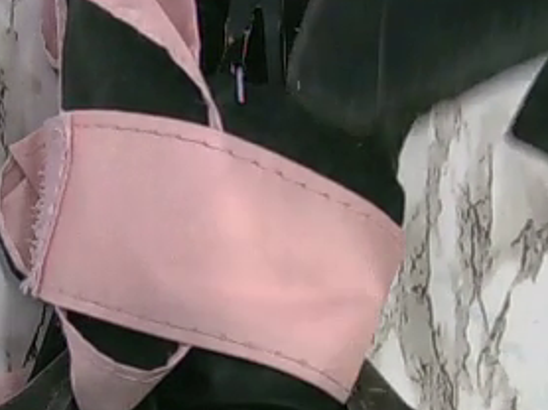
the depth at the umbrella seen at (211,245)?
104 millimeters
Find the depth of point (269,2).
120 millimeters
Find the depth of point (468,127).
227 millimeters
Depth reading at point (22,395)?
109 millimeters
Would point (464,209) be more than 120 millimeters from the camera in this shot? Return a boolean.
true
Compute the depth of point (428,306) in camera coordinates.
208 millimeters
